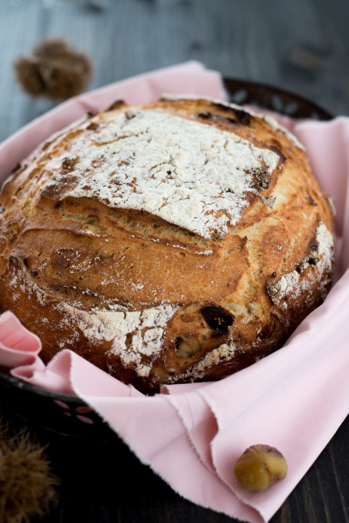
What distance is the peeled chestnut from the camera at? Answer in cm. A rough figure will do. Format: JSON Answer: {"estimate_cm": 40}
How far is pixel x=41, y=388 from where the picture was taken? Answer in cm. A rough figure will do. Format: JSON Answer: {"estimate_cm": 40}
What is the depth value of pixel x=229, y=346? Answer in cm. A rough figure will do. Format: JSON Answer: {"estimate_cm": 44}
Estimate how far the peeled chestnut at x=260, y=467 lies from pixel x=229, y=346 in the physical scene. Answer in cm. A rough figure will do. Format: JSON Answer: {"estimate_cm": 7}
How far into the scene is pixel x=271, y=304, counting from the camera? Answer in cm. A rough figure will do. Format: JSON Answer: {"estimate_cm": 46}
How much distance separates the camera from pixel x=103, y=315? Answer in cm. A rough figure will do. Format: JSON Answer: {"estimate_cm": 44}
